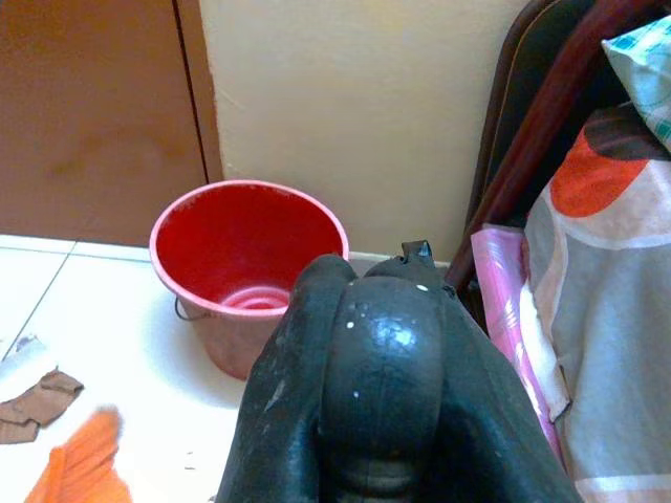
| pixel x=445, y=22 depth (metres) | 0.555 |
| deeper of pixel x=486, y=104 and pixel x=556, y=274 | pixel x=486, y=104 |
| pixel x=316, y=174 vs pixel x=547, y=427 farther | pixel x=316, y=174 |
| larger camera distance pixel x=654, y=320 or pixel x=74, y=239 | pixel x=74, y=239 |
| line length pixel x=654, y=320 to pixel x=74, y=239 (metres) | 1.021 |
